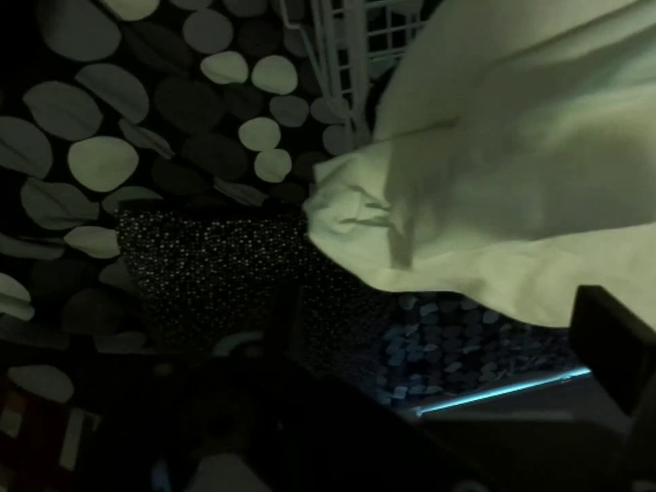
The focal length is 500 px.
Query: Could you estimate how far the spot at (632, 318) is from the camera, in centimetres?
Result: 13.1 centimeters
Query: How far from the camera would you say the spot at (524, 26) is, in centimetres?
Result: 19.2 centimeters
Query: What's the camera's distance to the spot at (339, 374), in centimetres?
Result: 94.6 centimeters
Query: Check whether the distance from the camera to the spot at (81, 170) exceeds 40 centimeters. (Y/N)
Result: Y
Query: Report the point-to-point distance between the spot at (447, 24) and the spot at (633, 111). [centimetres]
Result: 8.0 centimeters
Query: Where along the depth axis is the spot at (249, 28), counting from the camera, in centimetres?
Result: 58.5 centimeters
Query: How far is the spot at (633, 111) from me, looking through this camera, in centimetres?
Result: 17.7 centimeters
